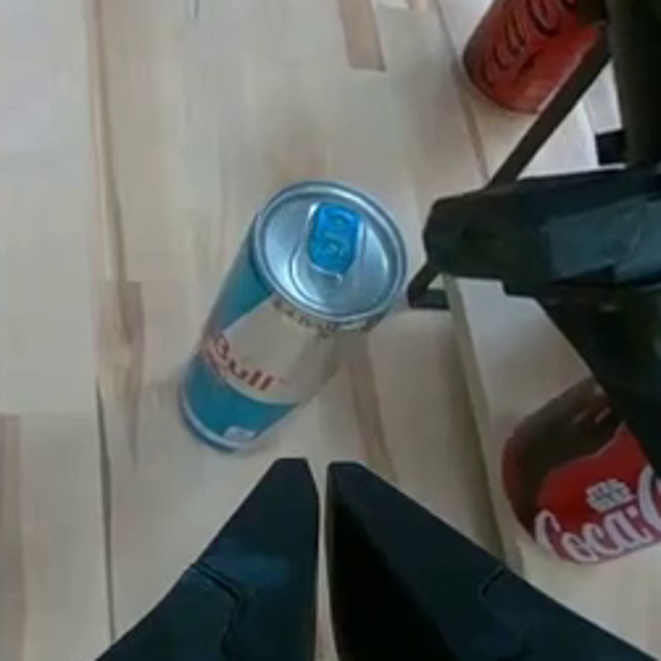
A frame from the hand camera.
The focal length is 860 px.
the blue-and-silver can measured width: 1.8 inches
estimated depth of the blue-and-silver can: 10.5 inches
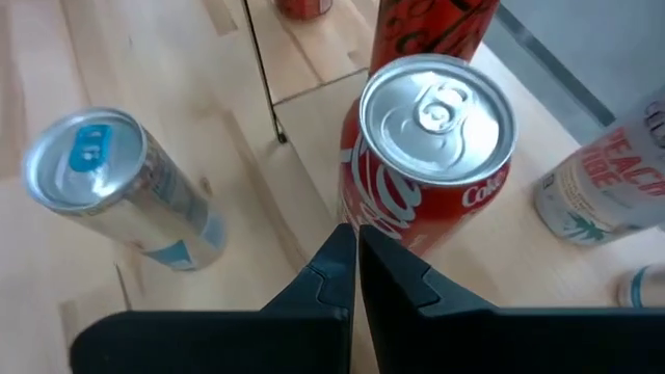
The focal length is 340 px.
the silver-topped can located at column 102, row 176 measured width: 2.1 inches
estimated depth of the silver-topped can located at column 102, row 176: 5.7 inches
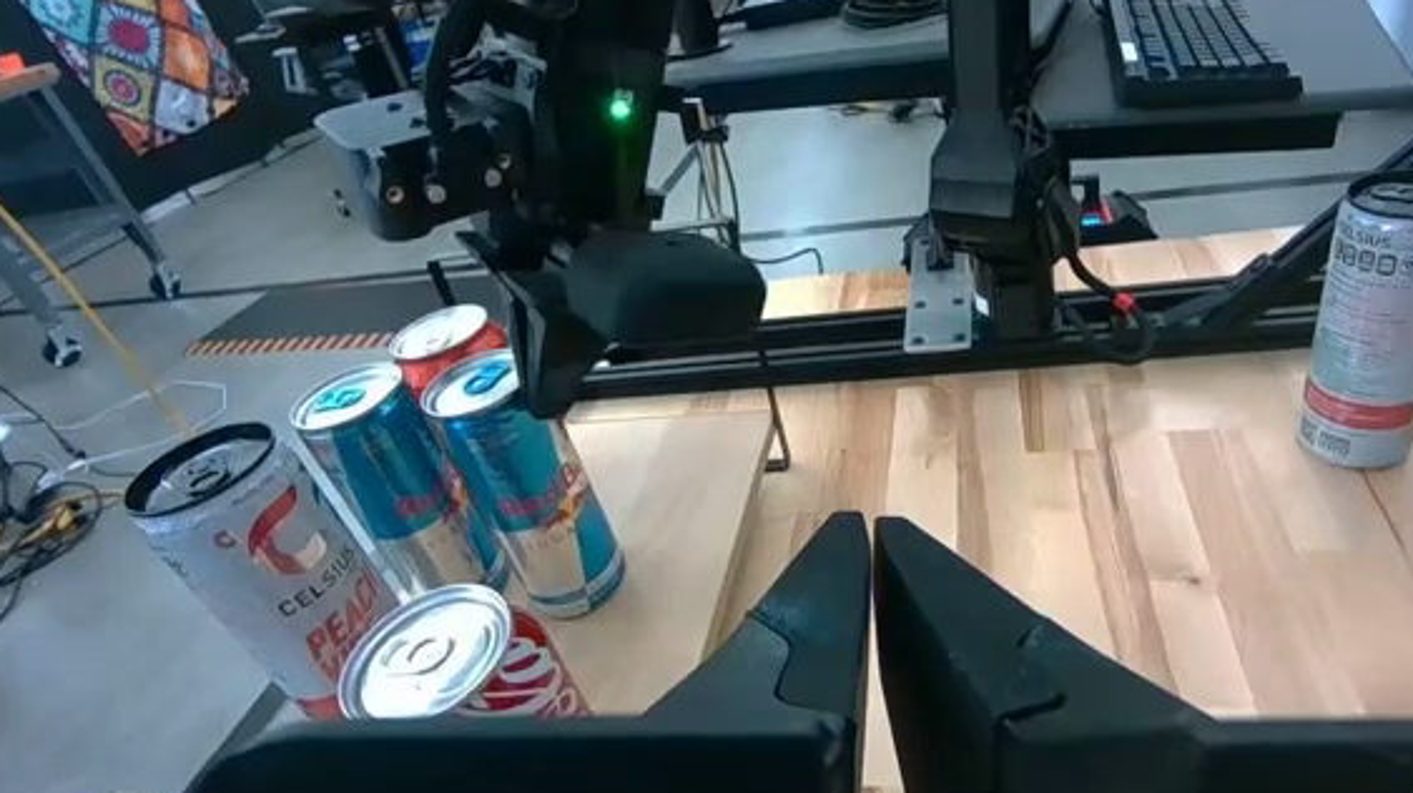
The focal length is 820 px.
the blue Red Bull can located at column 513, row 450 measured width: 2.1 inches
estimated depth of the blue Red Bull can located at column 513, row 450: 14.4 inches
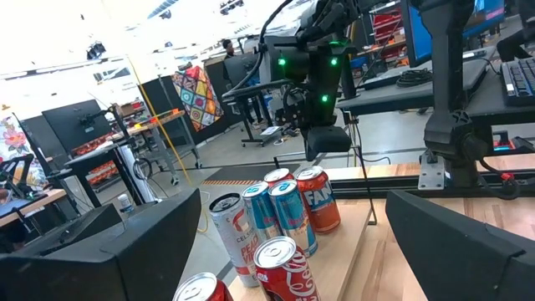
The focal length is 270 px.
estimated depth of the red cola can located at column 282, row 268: 12.0 inches
